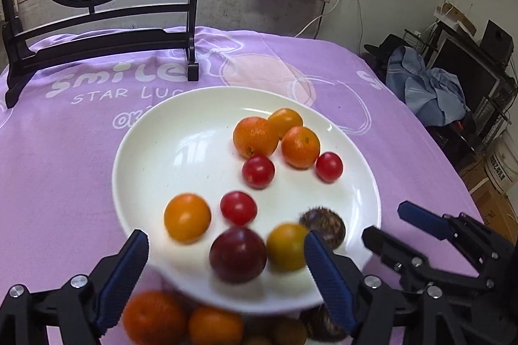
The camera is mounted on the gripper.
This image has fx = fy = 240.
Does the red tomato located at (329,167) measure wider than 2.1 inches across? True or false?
false

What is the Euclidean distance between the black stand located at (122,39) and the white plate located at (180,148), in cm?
I get 25.9 centimetres.

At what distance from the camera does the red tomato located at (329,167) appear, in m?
The depth is 0.230 metres.

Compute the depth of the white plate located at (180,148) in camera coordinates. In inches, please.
It's roughly 9.8 inches from the lens.

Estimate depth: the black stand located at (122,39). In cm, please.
The depth is 34.0 centimetres.

